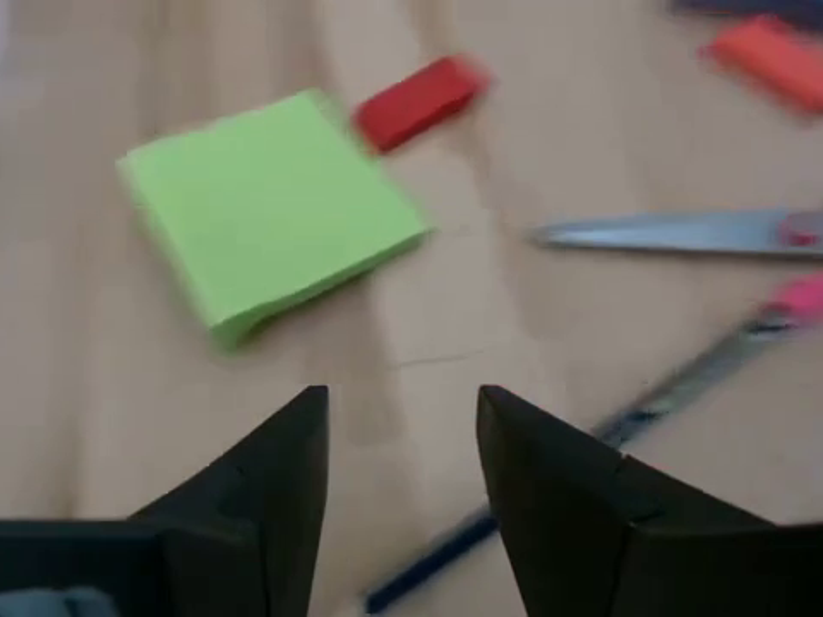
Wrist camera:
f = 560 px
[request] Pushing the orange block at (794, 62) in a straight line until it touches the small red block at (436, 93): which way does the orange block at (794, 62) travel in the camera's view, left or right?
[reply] left
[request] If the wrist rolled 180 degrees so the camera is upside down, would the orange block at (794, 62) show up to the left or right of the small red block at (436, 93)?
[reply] left
